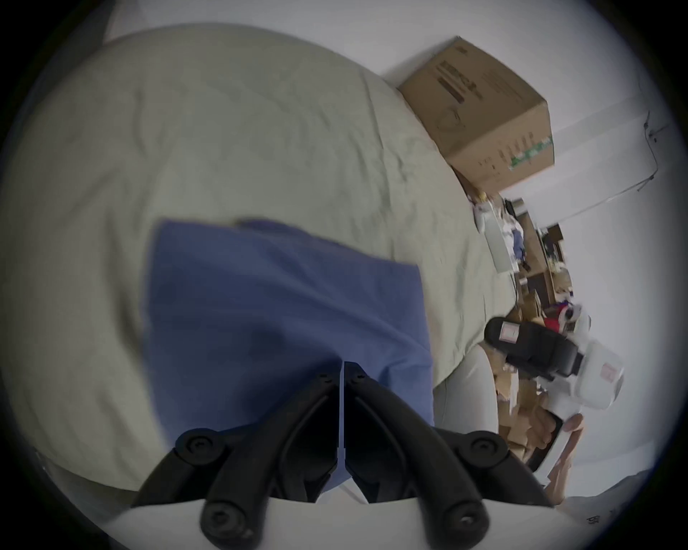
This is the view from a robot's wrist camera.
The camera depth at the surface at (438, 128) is 24.4 inches.
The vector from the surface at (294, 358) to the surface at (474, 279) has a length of 17.1 inches.
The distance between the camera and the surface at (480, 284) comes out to 16.9 inches.
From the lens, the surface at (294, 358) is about 5.7 inches away.
